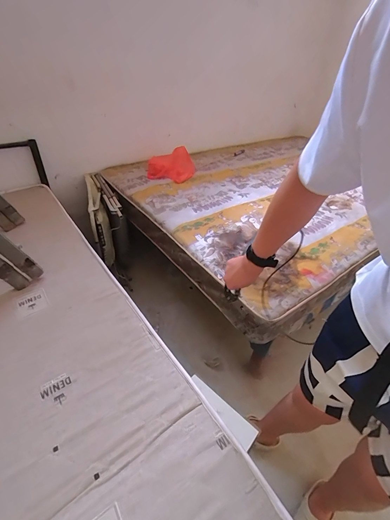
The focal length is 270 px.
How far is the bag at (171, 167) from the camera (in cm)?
166.0
